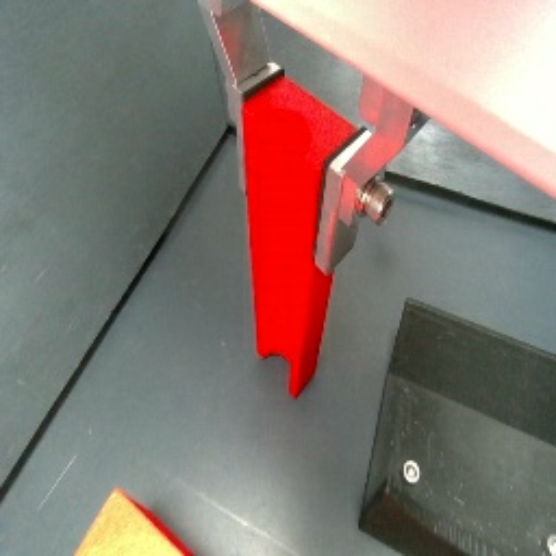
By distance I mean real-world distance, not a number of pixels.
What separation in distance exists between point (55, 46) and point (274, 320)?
0.233m

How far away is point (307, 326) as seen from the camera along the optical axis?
0.664 feet

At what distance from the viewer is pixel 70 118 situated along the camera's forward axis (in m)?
0.263

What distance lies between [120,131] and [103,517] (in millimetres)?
225

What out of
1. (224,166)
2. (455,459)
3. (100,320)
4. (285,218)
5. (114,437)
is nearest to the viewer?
(285,218)

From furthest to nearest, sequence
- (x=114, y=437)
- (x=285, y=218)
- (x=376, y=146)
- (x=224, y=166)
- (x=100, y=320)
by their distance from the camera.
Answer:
(x=224, y=166) → (x=100, y=320) → (x=114, y=437) → (x=285, y=218) → (x=376, y=146)

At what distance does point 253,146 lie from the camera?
0.150 metres

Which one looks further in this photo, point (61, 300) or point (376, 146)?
point (61, 300)

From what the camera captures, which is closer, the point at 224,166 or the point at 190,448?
the point at 190,448

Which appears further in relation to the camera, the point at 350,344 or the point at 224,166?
the point at 224,166

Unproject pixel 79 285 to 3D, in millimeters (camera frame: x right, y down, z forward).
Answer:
(-144, 3, 254)

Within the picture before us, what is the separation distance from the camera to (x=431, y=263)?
28.0 cm

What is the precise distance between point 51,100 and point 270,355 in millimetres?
219

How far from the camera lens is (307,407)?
23.3 centimetres

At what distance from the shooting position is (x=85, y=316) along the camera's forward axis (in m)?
0.254

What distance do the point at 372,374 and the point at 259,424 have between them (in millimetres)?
83

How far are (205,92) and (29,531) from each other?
309 mm

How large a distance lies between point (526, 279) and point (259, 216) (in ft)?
0.755

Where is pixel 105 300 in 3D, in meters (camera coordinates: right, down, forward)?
(-0.130, 0.012, 0.264)

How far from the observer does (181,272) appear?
11.47 inches

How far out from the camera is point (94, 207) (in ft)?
0.876

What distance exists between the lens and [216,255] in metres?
0.298

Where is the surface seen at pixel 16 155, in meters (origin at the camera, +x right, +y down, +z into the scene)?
(-0.180, -0.066, 0.237)
